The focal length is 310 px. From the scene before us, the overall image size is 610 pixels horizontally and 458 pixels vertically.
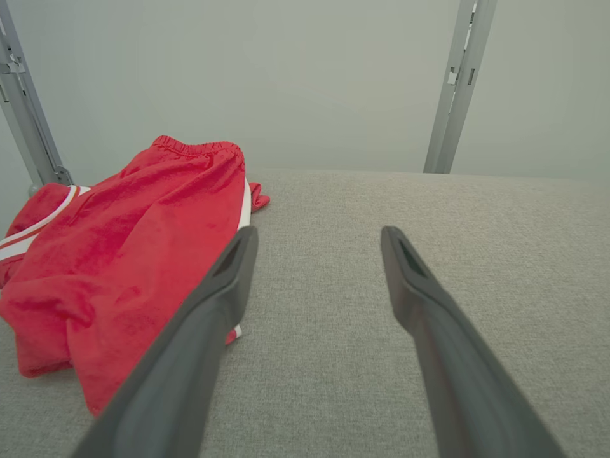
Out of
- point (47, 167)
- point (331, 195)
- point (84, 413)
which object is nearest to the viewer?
point (84, 413)

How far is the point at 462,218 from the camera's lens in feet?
1.193

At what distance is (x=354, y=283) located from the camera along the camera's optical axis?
0.273 m

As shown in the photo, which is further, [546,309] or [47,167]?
[47,167]

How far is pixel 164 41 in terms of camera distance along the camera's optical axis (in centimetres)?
65.2

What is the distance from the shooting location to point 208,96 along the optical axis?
71.4 cm

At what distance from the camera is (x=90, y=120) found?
745 millimetres

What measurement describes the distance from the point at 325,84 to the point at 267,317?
2.001 feet

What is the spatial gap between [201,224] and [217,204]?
0.036 metres

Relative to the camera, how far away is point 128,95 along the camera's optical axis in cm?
71.3

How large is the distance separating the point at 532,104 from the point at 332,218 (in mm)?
681

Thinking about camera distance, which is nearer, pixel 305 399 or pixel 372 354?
pixel 305 399

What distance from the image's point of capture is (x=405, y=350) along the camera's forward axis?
0.733ft

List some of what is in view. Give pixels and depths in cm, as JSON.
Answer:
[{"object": "garment", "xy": [120, 254], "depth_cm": 25.5}]

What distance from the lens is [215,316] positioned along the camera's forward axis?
7.3 centimetres

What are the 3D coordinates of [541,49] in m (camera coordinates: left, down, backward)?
(-0.521, -0.395, -0.648)

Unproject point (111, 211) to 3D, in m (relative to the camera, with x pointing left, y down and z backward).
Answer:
(0.174, -0.016, -0.274)

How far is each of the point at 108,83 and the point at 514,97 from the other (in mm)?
953
